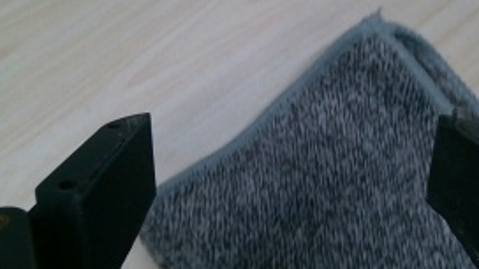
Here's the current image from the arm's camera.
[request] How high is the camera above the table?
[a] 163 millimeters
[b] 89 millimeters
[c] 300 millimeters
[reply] a
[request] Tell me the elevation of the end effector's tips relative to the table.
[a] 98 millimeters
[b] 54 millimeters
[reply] b
